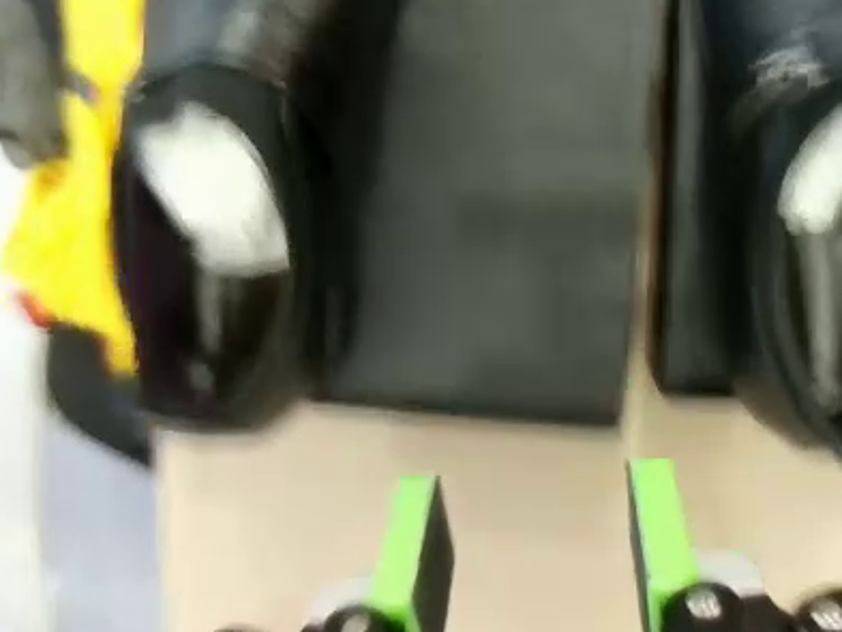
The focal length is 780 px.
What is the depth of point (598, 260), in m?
0.29
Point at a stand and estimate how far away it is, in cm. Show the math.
Pixel: (506, 159)
Edges: (386, 92), (643, 125)
Size in pixels = sqrt((643 - 386)^2 + (125 - 92)^2) = 259 px
Physical size: about 9.9 cm
Distance from the camera = focal length * physical size / size in pixels = 780 * 9.9 / 259 = 29.8 cm
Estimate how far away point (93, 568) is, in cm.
139.6
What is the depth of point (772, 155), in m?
0.21
